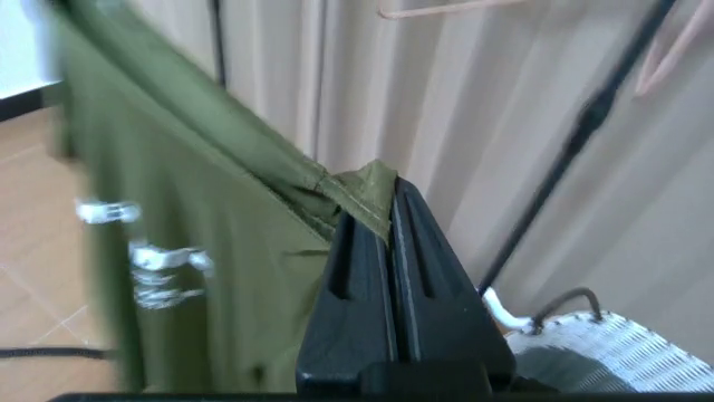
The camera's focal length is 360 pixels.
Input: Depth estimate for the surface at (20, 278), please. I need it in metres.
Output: ~1.014 metres.
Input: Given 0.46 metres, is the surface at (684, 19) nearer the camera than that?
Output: No.
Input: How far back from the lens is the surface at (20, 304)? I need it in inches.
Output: ~38.0 inches.
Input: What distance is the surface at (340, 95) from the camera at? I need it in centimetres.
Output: ~95.4 centimetres.
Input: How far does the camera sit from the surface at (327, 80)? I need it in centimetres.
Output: ~93.1 centimetres.
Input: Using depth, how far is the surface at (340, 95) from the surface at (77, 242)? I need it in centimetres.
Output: ~92.5 centimetres.
